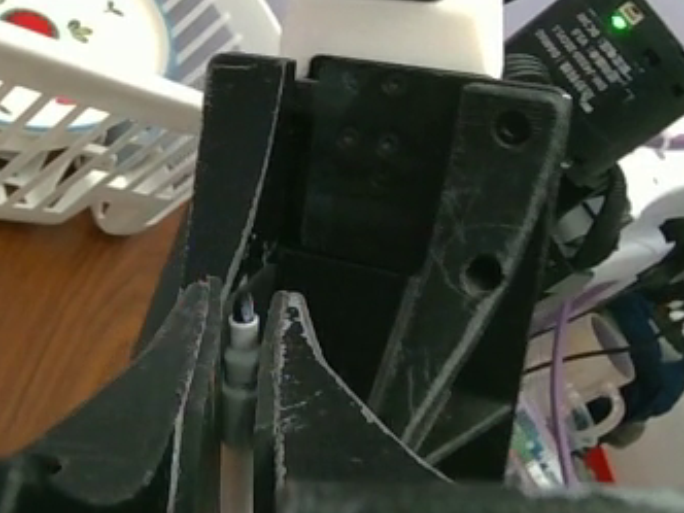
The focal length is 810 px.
[INFO] depth of the point at <151, 254>: 23.3 in
[INFO] sensor-to-point at <139, 439> distance: 3.2 in
[INFO] depth of the point at <483, 200>: 6.9 in
[INFO] measured depth of the point at <349, 470>: 2.9 in
[INFO] the point at <260, 227> z distance from camera: 7.5 in
[INFO] distance from camera to the point at <481, 204>: 6.9 in
[INFO] measured depth of the point at <497, 275>: 6.8 in
